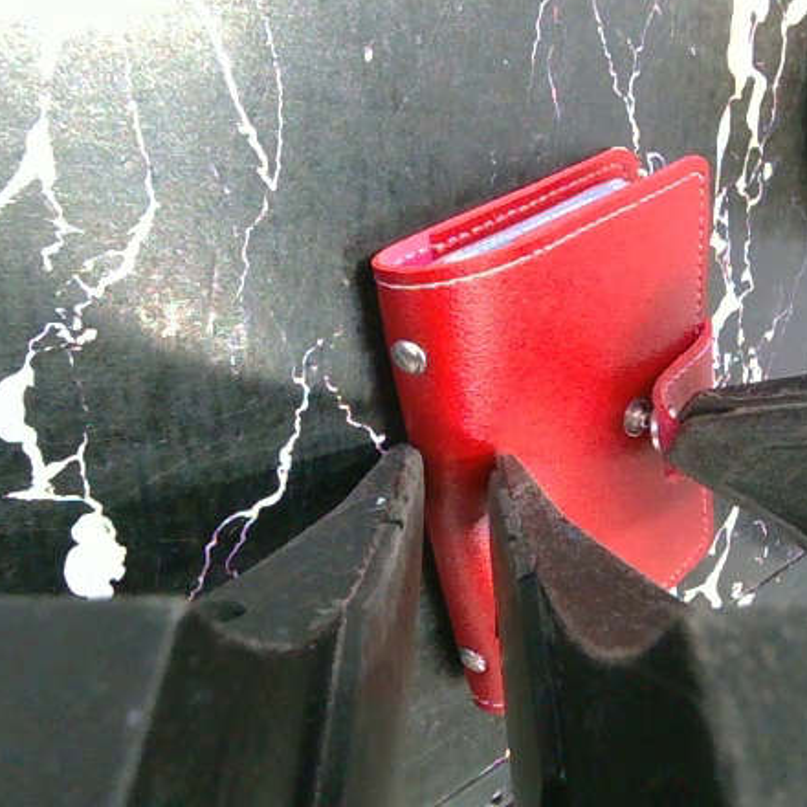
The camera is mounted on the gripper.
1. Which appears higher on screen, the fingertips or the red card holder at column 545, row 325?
the red card holder at column 545, row 325
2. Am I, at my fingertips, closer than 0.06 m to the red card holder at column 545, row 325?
yes
